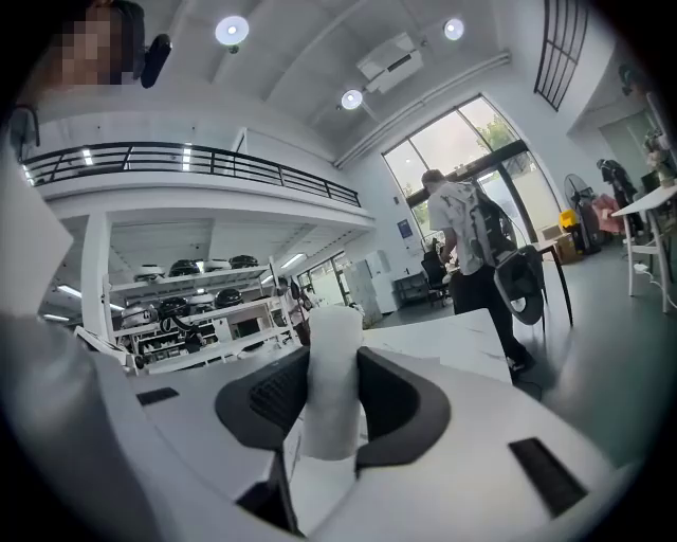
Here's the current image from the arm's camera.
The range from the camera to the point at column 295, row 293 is two hundred thirty-one centimetres.
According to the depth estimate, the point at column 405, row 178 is three hundred eighty-one centimetres from the camera.
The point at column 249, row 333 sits two hundred twenty-one centimetres from the camera.
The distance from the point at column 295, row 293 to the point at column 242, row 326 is one hundred centimetres.
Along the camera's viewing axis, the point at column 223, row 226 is two hundred thirty-four centimetres out.
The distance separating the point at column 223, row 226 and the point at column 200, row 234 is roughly fifty-one centimetres.
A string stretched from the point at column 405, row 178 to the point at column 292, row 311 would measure four hundred twenty-six centimetres.
